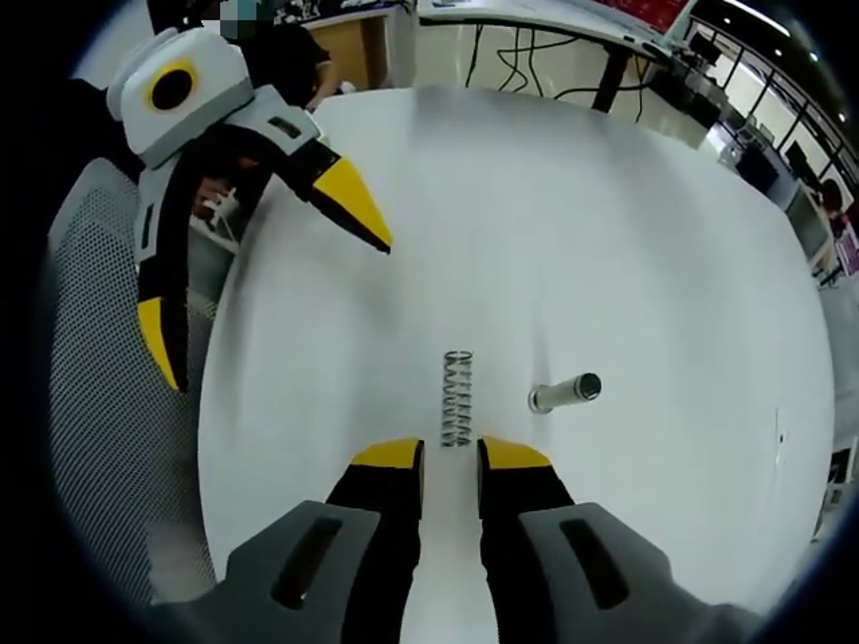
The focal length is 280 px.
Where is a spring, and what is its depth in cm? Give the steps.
Location: (457, 397)
Edge pixels: (456, 350), (456, 447)
Size in the image = 447 - 350 = 97 px
Real size ~ 5.4 cm
Distance from the camera = focal length * real size / size in the image = 280 * 5.4 / 97 = 15.6 cm
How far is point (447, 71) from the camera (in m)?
1.766
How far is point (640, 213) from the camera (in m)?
0.207
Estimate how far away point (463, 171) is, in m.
0.218
